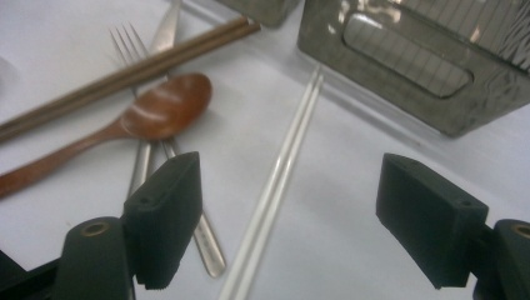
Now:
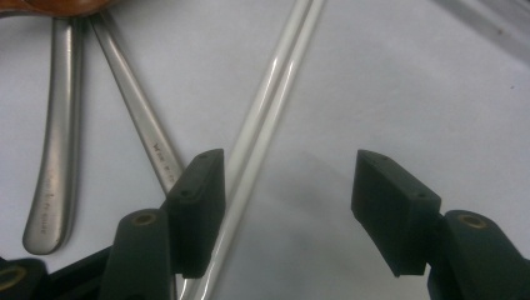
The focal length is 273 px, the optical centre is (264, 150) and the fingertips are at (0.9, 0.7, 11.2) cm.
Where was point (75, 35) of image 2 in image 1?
[152, 149]
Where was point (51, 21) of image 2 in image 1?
[138, 142]
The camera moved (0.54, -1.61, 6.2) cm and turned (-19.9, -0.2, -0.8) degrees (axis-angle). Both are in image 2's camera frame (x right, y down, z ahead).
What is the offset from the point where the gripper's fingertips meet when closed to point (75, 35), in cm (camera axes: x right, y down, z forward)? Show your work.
In image 1: (152, 149)
Lens distortion: small
Corrected for the turn = (152, 149) rotated by (19.9, 0.2, 0.8) degrees = (146, 48)
Disparity in x = 146 - 75 = 71 px
Pixels from centre = 146 - 264 = -118 px
Depth = (focal length × move right - pixels from centre × move ahead) / disparity = (273 × 0.54 - (-118) × 6.2) / 71 = (147.42 - (-731.6)) / 71 = 879.02 / 71 = 12.4 cm
Right of the camera = (x - centre x) × depth / focal length = (75 - 264) × 12.4 / 273 = -8.6 cm
Down from the camera = (y - centre y) × depth / focal length = (35 - 150) × 12.4 / 273 = -5.2 cm
From the fingertips = (right, down, depth) - fingertips = (-8.6, -5.2, 12.4) - (0.9, 0.7, 11.2) = (-9.5, -5.9, 1.2) cm
Would the fingertips close on that exact spot? no
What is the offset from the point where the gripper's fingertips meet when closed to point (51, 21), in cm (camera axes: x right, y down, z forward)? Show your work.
In image 1: (138, 142)
Lens distortion: small
Corrected for the turn = (138, 142) rotated by (19.9, 0.2, 0.8) degrees = (130, 40)
Disparity in x = 130 - 51 = 79 px
Pixels from centre = 130 - 264 = -134 px
Depth = (focal length × move right - pixels from centre × move ahead) / disparity = (273 × 0.54 - (-134) × 6.2) / 79 = (147.42 - (-830.8)) / 79 = 978.22 / 79 = 12.4 cm
Right of the camera = (x - centre x) × depth / focal length = (51 - 264) × 12.4 / 273 = -9.7 cm
Down from the camera = (y - centre y) × depth / focal length = (21 - 150) × 12.4 / 273 = -5.9 cm
From the fingertips = (right, down, depth) - fingertips = (-9.7, -5.9, 12.4) - (0.9, 0.7, 11.2) = (-10.6, -6.6, 1.2) cm
Would the fingertips close on that exact spot? no
